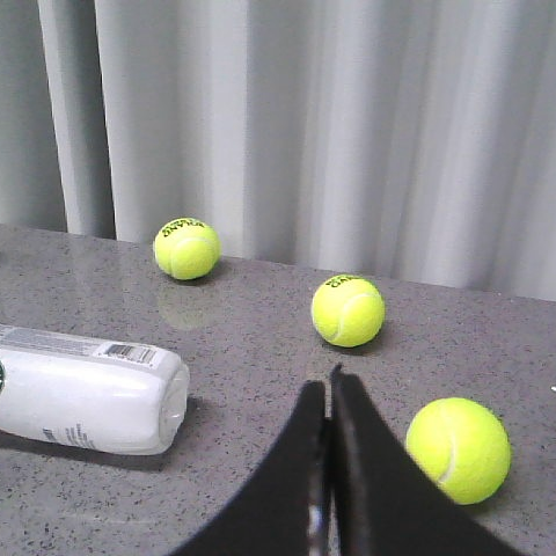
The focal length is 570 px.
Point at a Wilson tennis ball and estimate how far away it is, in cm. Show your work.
Position in the image: (188, 243)
Opposite edges: (153, 249), (219, 249)
Size in pixels = 219 − 153 = 66 px
Actual size ≈ 6.8 cm
Depth = focal length × actual size ÷ size in pixels = 570 × 6.8 ÷ 66 = 58.7 cm
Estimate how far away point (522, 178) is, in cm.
64.5
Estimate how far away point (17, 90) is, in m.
0.666
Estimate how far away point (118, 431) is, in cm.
36.3
